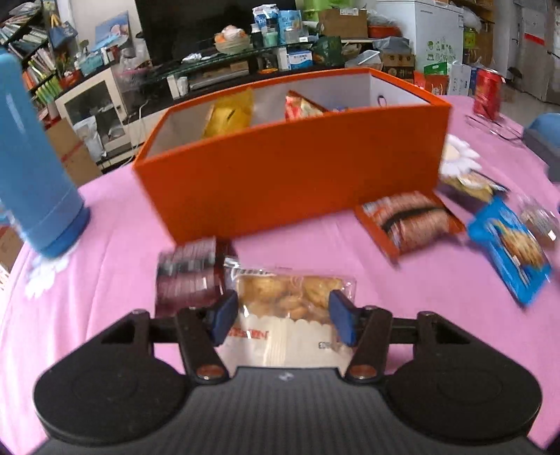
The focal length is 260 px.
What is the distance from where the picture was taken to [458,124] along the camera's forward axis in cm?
39.0

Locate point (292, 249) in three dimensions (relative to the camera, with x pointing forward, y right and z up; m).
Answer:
(0.230, 0.004, -0.015)

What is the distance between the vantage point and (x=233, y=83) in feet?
4.276

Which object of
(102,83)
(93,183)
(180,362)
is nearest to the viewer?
(180,362)

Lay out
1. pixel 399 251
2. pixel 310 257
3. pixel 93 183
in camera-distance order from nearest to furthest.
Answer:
pixel 399 251 < pixel 310 257 < pixel 93 183

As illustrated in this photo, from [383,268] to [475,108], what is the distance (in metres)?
0.498

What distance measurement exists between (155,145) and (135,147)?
4.762 feet

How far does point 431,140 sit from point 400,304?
0.512 ft

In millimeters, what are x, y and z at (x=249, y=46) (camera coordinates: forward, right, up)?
(1269, -235, 1122)

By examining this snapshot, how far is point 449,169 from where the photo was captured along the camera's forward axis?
28.7 cm

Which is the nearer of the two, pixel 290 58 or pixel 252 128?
pixel 252 128

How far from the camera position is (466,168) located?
28.8 centimetres

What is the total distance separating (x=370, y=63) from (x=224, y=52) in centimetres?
91.5

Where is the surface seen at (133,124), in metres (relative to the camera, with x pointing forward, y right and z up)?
(1.260, -0.922, 0.646)

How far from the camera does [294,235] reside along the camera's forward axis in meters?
0.242

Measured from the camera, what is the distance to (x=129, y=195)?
1.147 feet

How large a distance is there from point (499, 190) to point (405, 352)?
0.716 feet

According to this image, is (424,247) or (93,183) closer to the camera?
(424,247)

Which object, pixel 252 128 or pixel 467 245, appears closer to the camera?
pixel 252 128

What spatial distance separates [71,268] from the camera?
0.255 m

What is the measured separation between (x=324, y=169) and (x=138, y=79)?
1.636 metres

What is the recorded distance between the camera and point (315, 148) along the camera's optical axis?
198 mm

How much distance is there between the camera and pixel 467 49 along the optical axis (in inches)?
55.53
